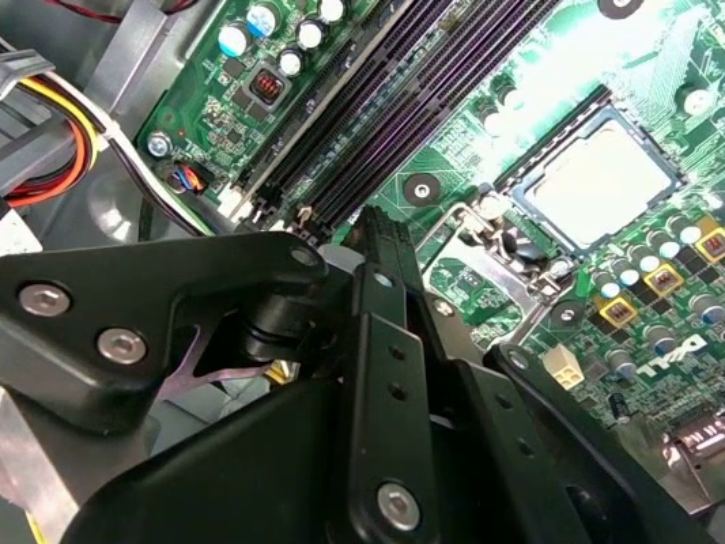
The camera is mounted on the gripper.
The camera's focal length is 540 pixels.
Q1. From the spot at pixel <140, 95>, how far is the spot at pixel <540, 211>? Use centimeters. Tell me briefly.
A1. Somewhere around 13.3 cm.

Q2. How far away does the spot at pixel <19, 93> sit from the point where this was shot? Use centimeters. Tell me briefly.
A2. It's about 16.6 cm away.

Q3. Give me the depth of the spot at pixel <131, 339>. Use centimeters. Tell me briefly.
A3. The depth is 7.2 cm.

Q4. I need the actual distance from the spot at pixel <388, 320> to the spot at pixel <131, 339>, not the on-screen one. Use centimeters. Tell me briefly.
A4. Approximately 4.9 cm.

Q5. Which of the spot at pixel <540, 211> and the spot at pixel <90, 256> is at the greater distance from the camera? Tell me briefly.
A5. Probably the spot at pixel <540, 211>.

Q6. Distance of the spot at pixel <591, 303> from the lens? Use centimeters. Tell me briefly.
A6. Depth: 20.2 cm.

